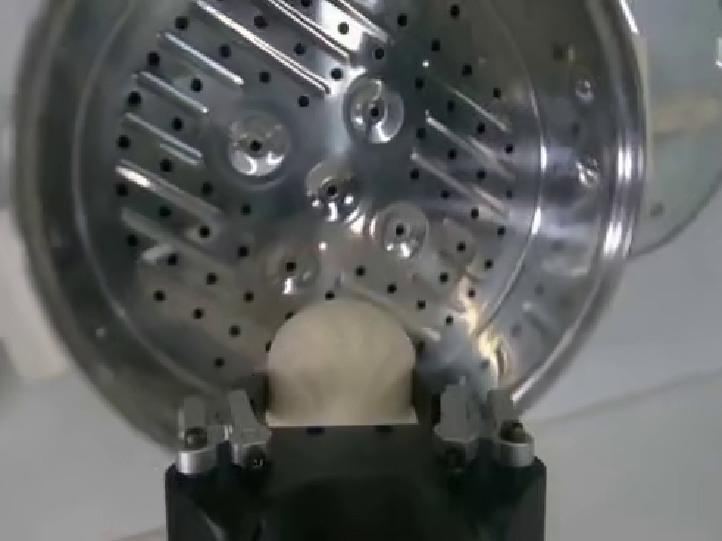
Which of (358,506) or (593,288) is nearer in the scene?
(358,506)

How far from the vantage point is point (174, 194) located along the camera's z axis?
0.877ft

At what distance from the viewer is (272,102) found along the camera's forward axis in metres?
0.273

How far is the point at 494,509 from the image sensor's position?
13.2 cm

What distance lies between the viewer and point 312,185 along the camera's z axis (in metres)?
0.291

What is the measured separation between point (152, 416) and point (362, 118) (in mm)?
201

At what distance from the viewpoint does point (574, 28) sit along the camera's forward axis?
262 millimetres

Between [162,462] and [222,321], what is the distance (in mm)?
248

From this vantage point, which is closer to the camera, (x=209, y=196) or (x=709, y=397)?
(x=209, y=196)

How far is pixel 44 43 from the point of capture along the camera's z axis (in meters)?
0.174

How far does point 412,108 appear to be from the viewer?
0.301 m

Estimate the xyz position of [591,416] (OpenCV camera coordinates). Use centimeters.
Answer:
(27.9, 17.7, 60.0)

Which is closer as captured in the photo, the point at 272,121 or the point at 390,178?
the point at 272,121

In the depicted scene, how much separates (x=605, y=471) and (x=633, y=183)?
1.232ft

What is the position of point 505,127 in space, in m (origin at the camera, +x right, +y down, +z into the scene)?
(0.092, -0.092, 0.320)

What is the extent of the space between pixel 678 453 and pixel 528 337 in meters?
0.352

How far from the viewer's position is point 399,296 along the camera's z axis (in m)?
0.322

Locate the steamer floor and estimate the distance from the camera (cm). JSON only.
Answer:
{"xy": [340, 191], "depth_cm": 29.7}
